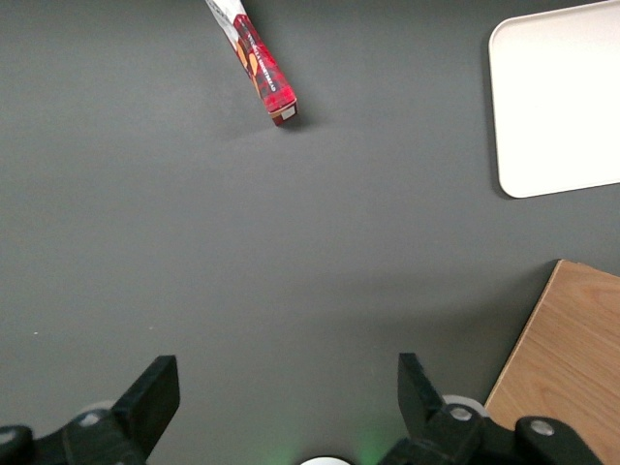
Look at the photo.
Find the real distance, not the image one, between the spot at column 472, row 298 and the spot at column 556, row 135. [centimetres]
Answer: 28.7 centimetres
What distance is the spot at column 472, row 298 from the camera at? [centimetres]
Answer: 61.9 centimetres
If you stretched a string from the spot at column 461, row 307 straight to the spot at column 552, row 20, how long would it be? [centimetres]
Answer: 45.4 centimetres
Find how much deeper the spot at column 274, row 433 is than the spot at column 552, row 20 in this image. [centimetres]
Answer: 11.2 centimetres
